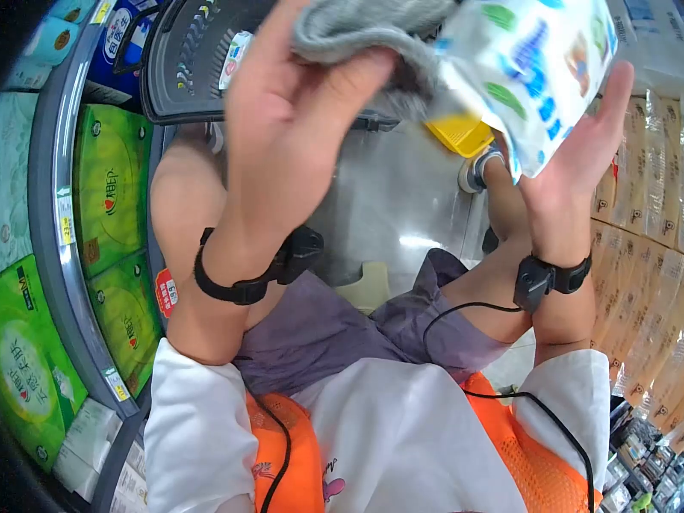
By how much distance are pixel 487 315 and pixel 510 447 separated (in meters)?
0.200

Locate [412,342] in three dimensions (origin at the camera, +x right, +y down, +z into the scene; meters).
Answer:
(0.122, 0.153, 0.438)

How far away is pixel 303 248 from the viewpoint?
8.86 inches

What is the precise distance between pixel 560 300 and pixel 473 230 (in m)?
0.622

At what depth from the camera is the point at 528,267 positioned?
0.660 feet

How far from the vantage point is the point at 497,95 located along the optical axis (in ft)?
0.283

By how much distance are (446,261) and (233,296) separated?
1.644 feet

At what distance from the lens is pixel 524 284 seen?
0.195m

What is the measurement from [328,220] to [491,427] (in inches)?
25.51

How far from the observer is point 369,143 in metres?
0.682

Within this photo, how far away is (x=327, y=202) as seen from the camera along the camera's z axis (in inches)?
29.04

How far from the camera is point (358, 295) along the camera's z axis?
2.049ft

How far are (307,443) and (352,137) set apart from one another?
27.38 inches

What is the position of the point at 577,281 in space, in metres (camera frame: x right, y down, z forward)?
(0.234, 0.026, 0.184)

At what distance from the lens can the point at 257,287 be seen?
0.212m

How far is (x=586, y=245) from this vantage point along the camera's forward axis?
172 millimetres

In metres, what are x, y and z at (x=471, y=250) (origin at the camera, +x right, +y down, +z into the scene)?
(0.439, -0.021, 0.823)

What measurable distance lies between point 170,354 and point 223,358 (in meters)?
0.066
